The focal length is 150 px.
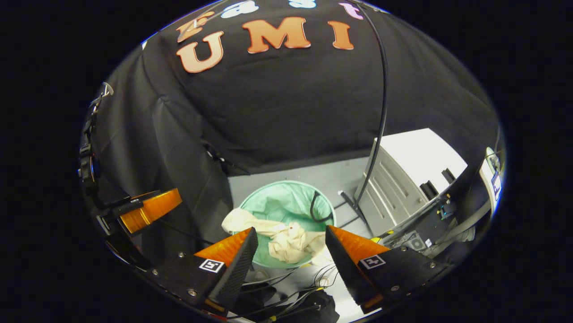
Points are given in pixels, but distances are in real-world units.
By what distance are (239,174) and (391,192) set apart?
1.146 m

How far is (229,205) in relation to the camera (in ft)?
3.585

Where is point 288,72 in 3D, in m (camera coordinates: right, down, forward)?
(0.006, -0.643, 0.710)

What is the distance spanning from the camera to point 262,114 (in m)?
0.893

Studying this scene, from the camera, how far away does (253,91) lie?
774mm

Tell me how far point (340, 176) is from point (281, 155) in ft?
1.696

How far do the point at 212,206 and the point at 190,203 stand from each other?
0.197 metres

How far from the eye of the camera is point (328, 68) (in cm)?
69.9

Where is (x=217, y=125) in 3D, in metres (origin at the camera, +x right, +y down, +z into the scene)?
(-0.491, -0.316, 0.890)

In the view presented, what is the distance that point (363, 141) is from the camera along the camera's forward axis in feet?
3.640

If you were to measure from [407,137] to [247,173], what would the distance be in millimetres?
1212

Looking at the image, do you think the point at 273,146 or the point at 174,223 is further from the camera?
the point at 273,146

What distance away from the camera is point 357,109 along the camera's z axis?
906mm

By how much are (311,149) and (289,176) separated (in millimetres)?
300

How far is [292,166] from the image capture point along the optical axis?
3.939 feet

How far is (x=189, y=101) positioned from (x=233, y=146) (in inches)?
20.31

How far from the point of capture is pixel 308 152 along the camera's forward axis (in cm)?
115.3

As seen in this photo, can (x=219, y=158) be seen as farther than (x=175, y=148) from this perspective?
Yes

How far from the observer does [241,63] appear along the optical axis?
61.9 cm

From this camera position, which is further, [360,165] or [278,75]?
[360,165]

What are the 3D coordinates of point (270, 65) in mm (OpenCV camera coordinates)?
(-102, -680, 663)
